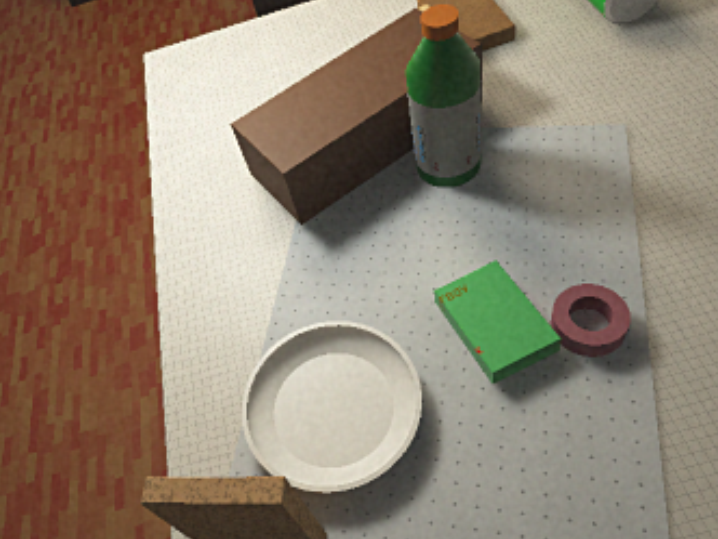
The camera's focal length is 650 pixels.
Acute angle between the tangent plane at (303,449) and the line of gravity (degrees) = 88
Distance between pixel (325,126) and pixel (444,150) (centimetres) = 11.4
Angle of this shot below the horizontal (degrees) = 53
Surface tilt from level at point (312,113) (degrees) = 0
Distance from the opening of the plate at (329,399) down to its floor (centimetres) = 1.5
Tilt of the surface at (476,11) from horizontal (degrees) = 0
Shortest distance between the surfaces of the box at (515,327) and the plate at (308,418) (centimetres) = 4.8
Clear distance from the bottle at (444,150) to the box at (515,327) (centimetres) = 11.0
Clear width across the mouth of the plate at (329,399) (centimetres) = 13.7
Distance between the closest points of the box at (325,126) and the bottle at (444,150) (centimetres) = 1.0
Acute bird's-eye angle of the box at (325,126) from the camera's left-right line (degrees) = 37
